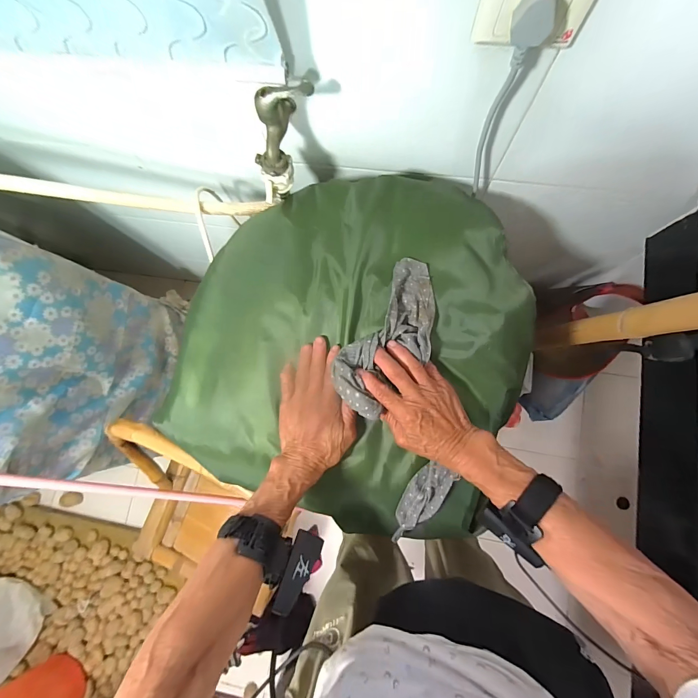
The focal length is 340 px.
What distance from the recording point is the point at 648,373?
0.54 meters

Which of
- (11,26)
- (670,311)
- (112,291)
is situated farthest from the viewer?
(112,291)

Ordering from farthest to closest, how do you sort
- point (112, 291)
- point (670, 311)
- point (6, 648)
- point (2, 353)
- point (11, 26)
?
point (6, 648) → point (112, 291) → point (2, 353) → point (670, 311) → point (11, 26)

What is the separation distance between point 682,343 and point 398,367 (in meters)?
0.37

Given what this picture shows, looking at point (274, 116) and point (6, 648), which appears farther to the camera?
point (6, 648)

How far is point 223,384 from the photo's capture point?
17.77 inches

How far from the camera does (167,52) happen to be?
32.9 centimetres

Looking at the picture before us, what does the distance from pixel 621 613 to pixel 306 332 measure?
38.0 centimetres

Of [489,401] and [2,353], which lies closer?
[489,401]

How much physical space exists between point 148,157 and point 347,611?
1.17 m

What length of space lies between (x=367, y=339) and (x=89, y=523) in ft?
4.37

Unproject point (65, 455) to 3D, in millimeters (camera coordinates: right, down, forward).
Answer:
(-647, 243, 768)

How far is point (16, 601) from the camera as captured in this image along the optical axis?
1070 mm

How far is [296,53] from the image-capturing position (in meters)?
0.35

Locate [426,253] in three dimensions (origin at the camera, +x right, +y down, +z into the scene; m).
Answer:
(0.098, -0.121, 0.426)

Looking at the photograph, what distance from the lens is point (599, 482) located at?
112.2 cm

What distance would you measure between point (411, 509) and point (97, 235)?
161.6 centimetres

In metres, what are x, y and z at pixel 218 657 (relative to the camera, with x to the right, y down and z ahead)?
(-0.098, 0.233, 0.254)

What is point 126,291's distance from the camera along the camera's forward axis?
32.04 inches

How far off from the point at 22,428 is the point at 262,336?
0.55 meters

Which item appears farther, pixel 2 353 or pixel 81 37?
pixel 2 353

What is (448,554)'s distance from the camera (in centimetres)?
61.6

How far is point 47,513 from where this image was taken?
117.3 centimetres
